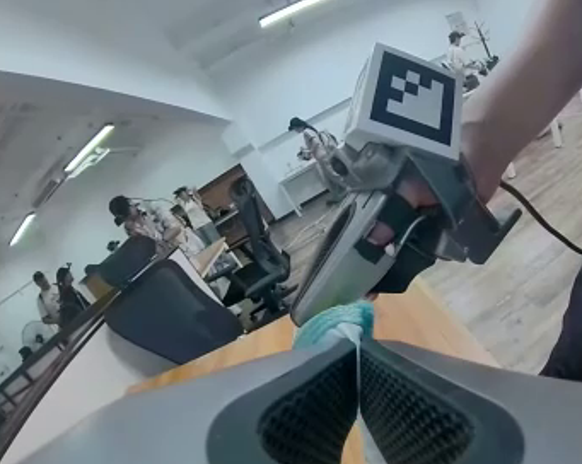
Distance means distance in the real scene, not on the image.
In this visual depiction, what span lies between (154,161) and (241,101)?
1.95 meters

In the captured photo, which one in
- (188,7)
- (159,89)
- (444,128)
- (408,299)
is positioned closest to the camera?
(444,128)

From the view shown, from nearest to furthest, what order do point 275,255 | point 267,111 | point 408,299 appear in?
point 408,299
point 275,255
point 267,111

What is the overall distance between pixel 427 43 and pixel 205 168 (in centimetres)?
457.6

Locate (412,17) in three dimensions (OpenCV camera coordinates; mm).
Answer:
(1906, -3788, 3278)

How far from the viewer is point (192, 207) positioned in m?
4.35

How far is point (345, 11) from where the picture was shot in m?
3.43

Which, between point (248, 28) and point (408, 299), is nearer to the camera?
point (408, 299)

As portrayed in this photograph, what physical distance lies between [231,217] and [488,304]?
3952 millimetres

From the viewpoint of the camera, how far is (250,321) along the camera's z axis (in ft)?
7.48

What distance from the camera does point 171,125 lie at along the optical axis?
174.29 inches

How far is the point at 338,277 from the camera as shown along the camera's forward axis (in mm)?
154

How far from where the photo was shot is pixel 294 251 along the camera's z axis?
3.33 metres

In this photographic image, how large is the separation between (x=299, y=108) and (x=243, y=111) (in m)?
0.98

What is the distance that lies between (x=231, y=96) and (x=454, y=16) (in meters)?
4.32

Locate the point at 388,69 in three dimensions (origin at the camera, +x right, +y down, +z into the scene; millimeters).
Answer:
(53, -96, 125)

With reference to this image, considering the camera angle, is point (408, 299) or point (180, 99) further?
point (180, 99)

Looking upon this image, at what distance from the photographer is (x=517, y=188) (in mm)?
1515

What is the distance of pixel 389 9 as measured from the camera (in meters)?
3.29

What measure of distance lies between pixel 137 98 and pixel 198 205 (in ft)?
8.41

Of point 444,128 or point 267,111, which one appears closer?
point 444,128

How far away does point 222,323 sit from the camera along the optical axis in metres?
1.25

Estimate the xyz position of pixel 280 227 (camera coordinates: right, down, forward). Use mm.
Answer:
(-187, -75, 4663)
